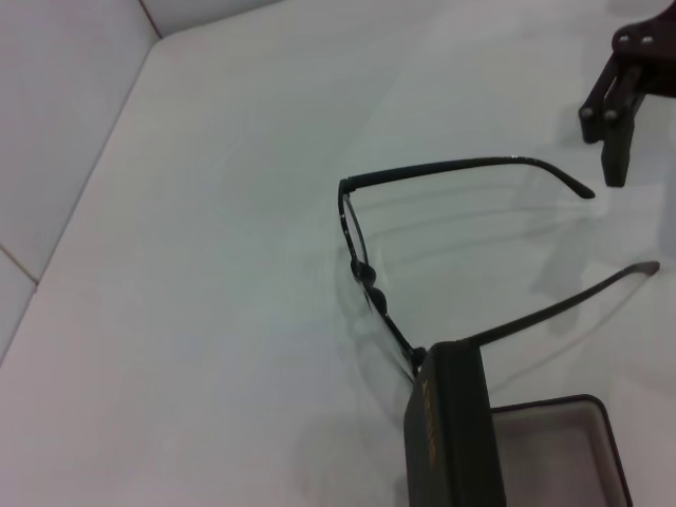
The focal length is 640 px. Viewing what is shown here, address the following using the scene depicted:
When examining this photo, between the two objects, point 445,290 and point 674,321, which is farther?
point 445,290

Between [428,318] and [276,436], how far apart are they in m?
0.104

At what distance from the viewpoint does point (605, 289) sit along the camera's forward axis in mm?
337

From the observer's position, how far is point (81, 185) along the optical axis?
0.558m

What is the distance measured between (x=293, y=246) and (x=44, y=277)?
7.84 inches

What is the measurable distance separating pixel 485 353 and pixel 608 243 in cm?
9.6

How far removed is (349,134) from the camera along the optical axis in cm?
50.5

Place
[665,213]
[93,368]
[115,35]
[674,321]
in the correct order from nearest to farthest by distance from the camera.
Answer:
[674,321], [665,213], [93,368], [115,35]

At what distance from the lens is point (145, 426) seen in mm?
368

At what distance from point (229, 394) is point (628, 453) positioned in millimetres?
205

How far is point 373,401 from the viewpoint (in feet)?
1.094

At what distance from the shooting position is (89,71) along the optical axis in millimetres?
602

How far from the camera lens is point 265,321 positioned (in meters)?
0.395

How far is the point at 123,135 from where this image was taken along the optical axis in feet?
2.002

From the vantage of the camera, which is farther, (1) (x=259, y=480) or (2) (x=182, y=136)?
(2) (x=182, y=136)

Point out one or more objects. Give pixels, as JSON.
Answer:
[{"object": "glasses", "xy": [367, 277]}, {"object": "case lid", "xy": [449, 424]}]

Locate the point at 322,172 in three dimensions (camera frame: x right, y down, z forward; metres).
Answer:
(-0.006, -0.064, 0.482)

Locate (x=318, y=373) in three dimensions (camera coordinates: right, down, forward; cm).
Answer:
(-0.7, 6.5, 35.7)
